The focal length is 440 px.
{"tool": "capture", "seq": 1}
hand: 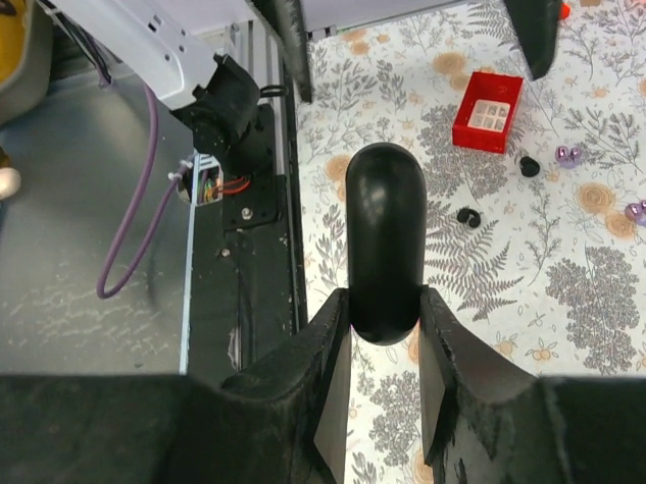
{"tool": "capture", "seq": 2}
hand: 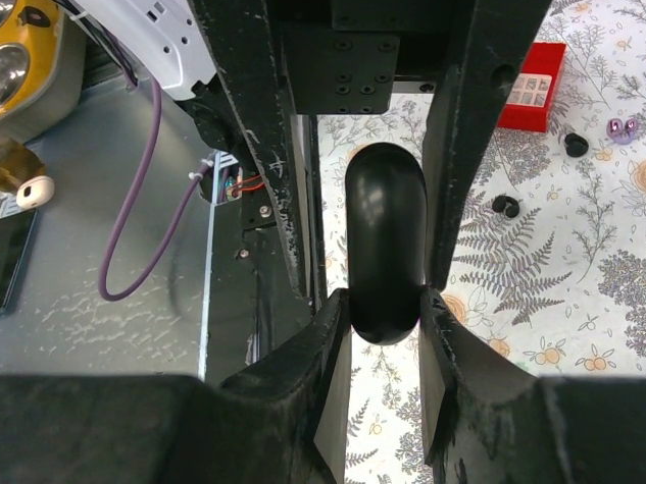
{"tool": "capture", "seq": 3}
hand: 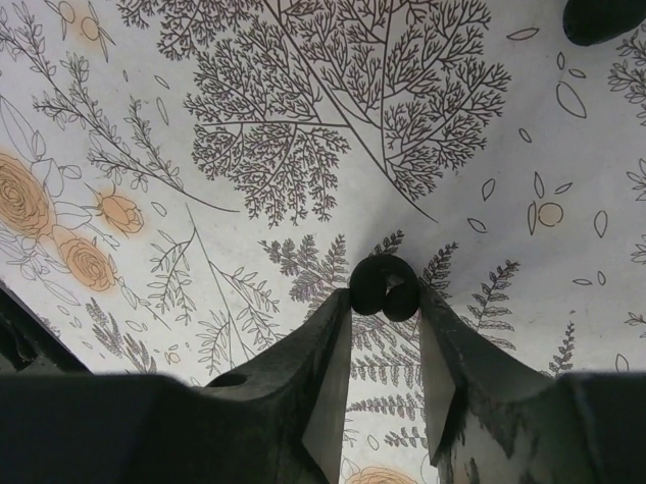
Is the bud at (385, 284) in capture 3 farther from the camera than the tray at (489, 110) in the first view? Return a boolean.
False
